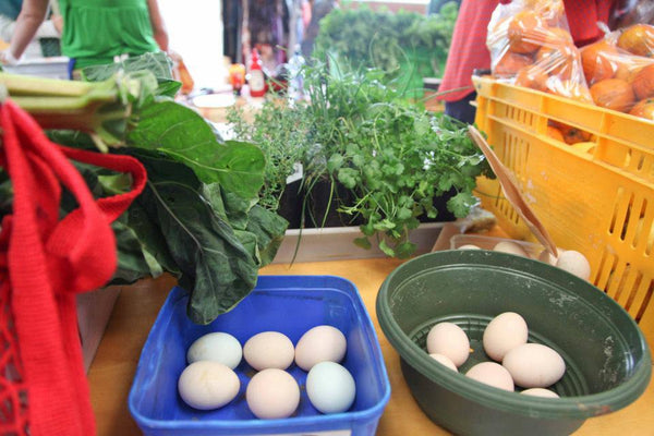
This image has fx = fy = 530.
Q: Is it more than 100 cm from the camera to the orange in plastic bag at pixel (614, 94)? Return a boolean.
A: False
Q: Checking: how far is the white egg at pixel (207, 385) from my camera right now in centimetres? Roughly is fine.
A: Approx. 54 cm
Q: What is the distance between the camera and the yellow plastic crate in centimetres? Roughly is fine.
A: Approx. 69 cm
